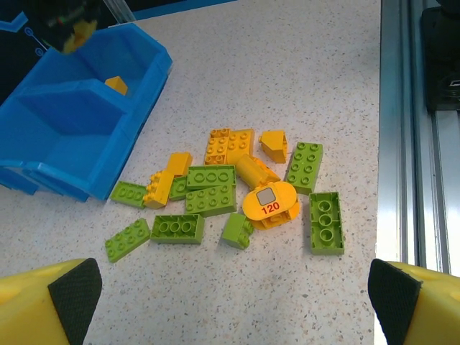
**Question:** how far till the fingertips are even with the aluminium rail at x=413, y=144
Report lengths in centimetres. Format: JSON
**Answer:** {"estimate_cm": 24.9}

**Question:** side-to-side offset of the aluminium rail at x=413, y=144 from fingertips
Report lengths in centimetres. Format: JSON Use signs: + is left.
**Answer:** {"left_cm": -21.5}

